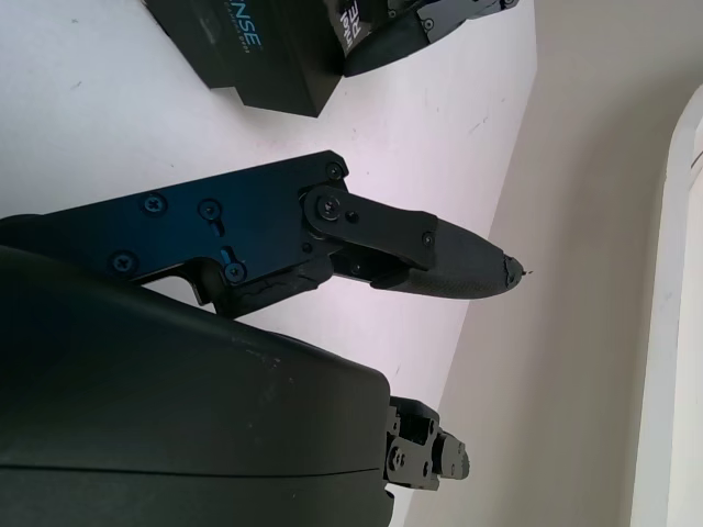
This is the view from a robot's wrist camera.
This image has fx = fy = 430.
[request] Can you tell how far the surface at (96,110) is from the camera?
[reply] around 6.7 in
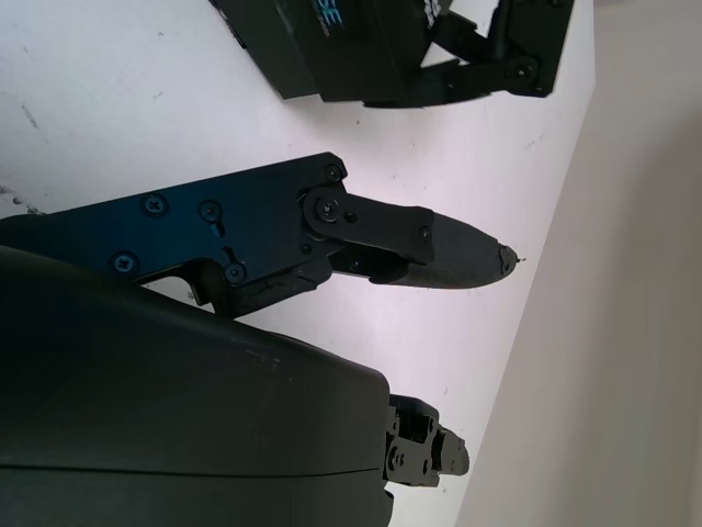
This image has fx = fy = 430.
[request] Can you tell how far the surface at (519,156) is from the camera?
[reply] around 21.9 in
